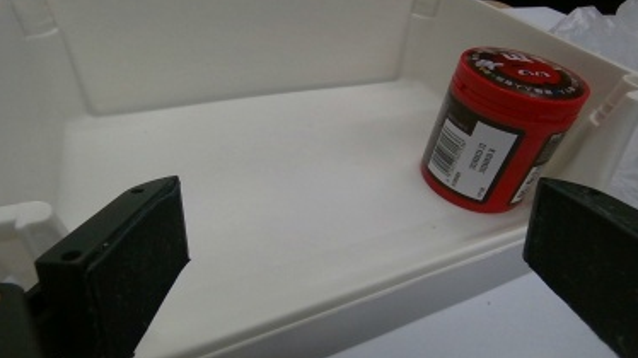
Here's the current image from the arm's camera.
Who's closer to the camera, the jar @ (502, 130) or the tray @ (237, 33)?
The jar is in front.

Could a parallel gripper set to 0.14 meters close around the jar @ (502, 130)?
Yes

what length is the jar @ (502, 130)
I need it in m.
Approximately 0.091 meters.

